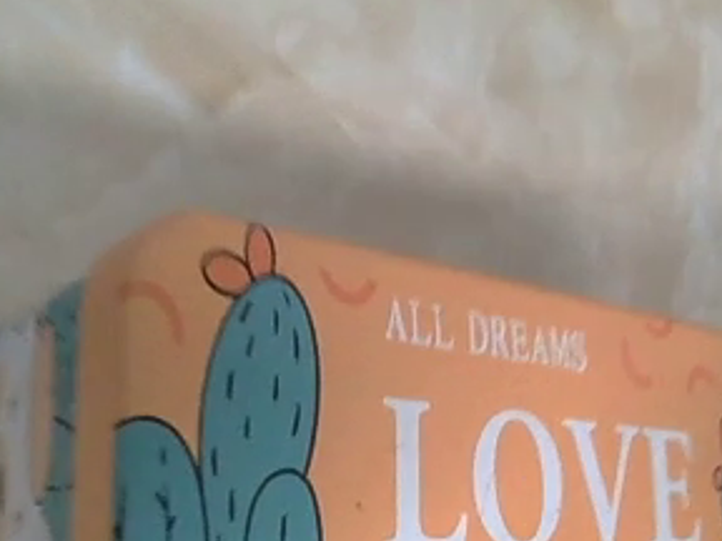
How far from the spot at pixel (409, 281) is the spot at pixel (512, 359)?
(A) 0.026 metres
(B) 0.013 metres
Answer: (A) 0.026 metres
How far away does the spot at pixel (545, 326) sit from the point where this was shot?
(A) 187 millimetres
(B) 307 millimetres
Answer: (A) 187 millimetres
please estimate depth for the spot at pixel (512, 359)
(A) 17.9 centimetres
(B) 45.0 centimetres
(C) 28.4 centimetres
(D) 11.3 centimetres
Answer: (A) 17.9 centimetres
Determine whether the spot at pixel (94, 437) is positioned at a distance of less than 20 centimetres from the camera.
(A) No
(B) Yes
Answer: (B) Yes
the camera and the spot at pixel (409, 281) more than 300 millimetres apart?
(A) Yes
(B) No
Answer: (B) No
